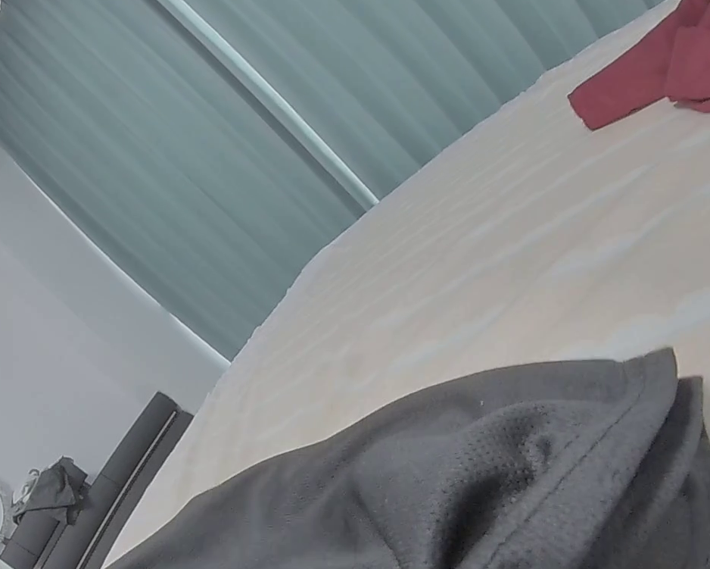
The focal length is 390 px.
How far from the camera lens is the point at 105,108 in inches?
71.96

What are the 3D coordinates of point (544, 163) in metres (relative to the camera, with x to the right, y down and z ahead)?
(0.193, -0.134, 0.384)

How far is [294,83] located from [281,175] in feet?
1.30

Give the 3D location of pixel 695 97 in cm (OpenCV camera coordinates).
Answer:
(23.9, -15.4, 21.8)

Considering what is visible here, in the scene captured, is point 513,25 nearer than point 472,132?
No

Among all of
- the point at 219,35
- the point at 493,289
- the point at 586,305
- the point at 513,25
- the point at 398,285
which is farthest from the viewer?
the point at 219,35

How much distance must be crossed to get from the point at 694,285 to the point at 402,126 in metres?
1.50

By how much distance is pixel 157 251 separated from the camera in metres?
2.24

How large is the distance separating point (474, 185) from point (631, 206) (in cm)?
34.4

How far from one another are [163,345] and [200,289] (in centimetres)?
43.2

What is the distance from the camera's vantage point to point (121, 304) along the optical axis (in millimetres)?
2302

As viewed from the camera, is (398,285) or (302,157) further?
(302,157)

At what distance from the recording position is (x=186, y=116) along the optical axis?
68.24 inches

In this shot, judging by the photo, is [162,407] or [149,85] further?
[162,407]

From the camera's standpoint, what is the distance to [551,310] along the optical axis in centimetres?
18.7

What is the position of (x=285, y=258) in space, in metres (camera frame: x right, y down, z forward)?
(-0.346, -0.132, 2.007)

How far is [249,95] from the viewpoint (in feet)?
5.27

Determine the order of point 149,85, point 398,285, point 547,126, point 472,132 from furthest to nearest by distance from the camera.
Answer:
point 149,85
point 472,132
point 547,126
point 398,285

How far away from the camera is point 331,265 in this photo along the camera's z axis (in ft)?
3.23

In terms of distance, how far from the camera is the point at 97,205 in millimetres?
2199

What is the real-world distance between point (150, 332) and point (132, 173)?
92.9 centimetres

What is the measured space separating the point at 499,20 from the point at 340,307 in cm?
123.8

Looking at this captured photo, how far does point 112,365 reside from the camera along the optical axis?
82.73 inches
